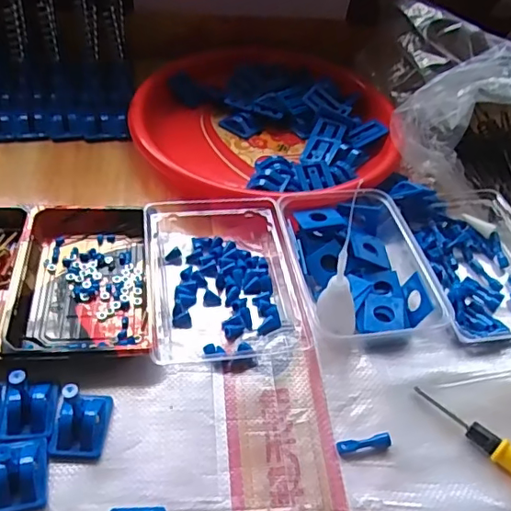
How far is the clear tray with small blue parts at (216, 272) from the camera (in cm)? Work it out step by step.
Opposite edges: (226, 200), (226, 360)
Actual size ≈ 13.6 cm
Size in pixels = 360 - 200 = 160 px
Focal length ≈ 540 px
Distance from the camera = focal length × actual size / size in pixels = 540 × 13.6 / 160 = 45.9 cm
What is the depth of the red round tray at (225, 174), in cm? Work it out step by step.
Opposite edges: (129, 131), (393, 111)
Actual size ≈ 30.9 cm
Size in pixels = √((393 - 129)² + (131 - 111)²) = 265 px
Distance from the camera = focal length × actual size / size in pixels = 540 × 30.9 / 265 = 63.0 cm
